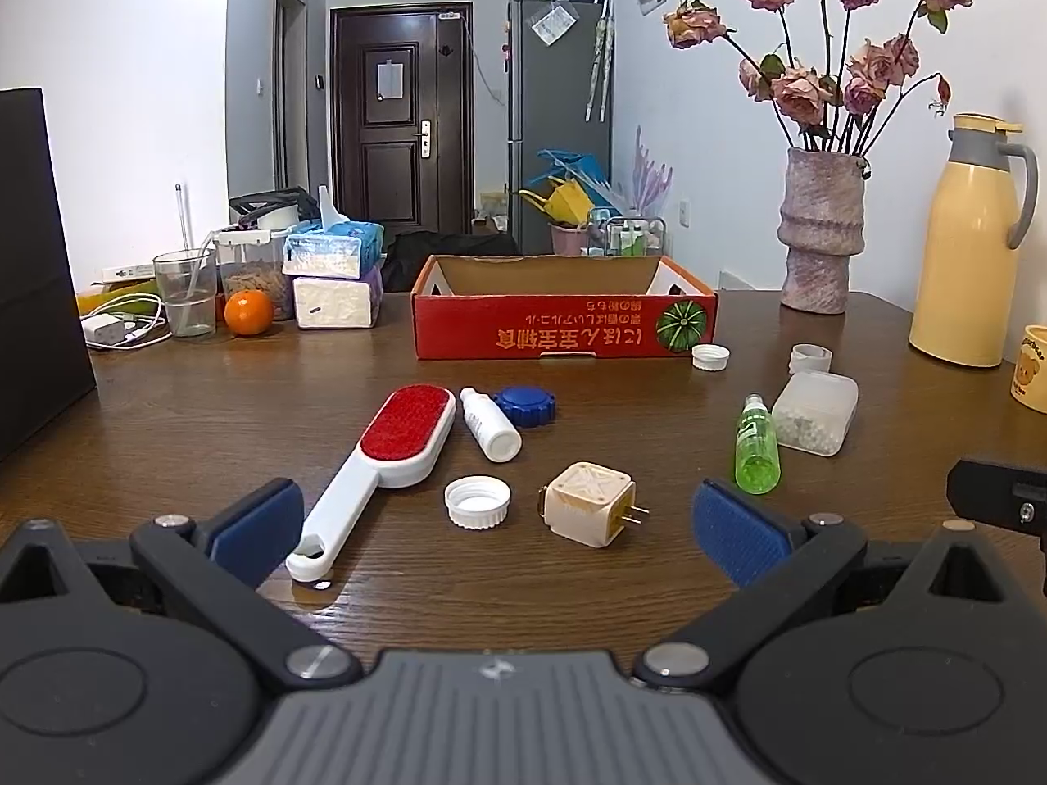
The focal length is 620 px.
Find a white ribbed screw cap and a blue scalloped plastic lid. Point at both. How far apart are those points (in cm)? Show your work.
White ribbed screw cap: at (477, 501), depth ≈ 37.5 cm
Blue scalloped plastic lid: at (526, 406), depth ≈ 50.7 cm
Difference across the image ≈ 5.8 cm
Depth difference = 50.7 - 37.5 = 13.2 cm
Distance = sqrt(difference across the image^2 + depth difference^2) = sqrt(5.8^2 + 13.2^2) = 14.4 cm
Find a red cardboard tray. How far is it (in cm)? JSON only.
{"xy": [561, 324], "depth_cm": 64.3}
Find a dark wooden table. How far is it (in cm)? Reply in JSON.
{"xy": [176, 442], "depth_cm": 46.2}
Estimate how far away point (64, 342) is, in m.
0.512
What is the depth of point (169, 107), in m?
2.594
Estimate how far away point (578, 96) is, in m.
3.198
